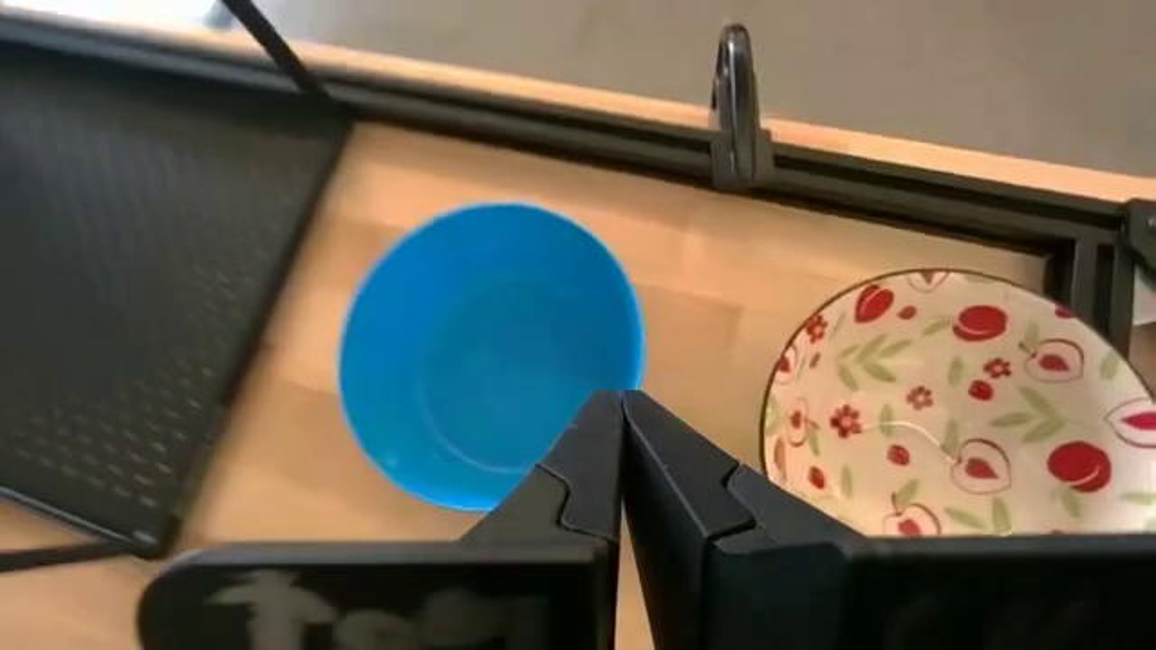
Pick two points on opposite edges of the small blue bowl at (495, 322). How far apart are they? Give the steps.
Physical size ≈ 11.7 cm
Edges: (362, 445), (600, 245)
Size in pixels = √((600 - 362)² + (445 - 245)²) = 311 px
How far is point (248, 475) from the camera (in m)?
0.264
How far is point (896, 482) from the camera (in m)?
0.228
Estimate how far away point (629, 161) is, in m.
0.276
